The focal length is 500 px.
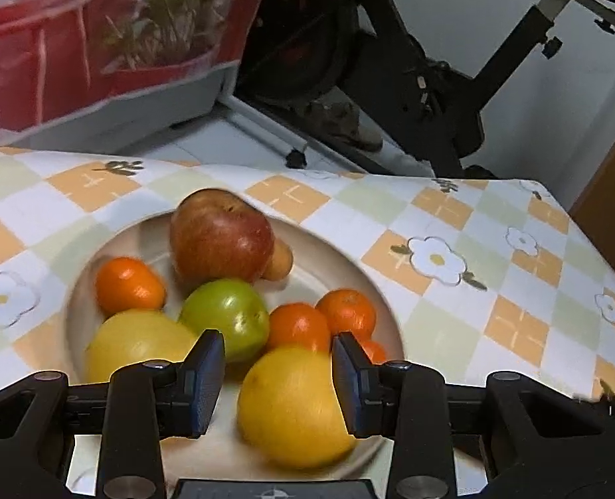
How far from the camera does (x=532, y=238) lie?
47.5cm

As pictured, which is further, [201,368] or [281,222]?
[281,222]

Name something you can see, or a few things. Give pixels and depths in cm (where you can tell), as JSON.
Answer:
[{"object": "exercise bike", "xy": [413, 49], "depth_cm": 91.7}, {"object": "bowl", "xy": [358, 278], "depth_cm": 32.7}, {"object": "large lemon", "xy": [294, 409], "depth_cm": 21.6}, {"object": "green apple", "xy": [228, 318]}, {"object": "red apple", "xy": [220, 242], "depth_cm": 26.9}]

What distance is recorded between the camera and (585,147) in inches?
48.10

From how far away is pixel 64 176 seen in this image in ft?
1.148

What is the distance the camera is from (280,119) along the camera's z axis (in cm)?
137.4

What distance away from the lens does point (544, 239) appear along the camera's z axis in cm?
48.2

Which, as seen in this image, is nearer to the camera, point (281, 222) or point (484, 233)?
point (281, 222)

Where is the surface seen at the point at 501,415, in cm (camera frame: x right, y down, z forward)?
(3.6, 3.0, 8.3)

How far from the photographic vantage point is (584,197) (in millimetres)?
764

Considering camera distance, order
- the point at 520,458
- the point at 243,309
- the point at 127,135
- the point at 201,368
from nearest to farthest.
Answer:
the point at 520,458
the point at 201,368
the point at 243,309
the point at 127,135

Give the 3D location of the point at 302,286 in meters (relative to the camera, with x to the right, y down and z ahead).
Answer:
(-0.003, 0.024, 0.330)

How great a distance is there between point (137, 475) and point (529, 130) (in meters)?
1.442

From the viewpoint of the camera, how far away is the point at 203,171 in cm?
41.0

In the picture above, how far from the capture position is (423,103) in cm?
110.5

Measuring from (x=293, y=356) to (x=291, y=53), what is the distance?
1.167 m

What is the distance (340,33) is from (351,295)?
102.4cm

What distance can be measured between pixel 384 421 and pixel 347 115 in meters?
1.391
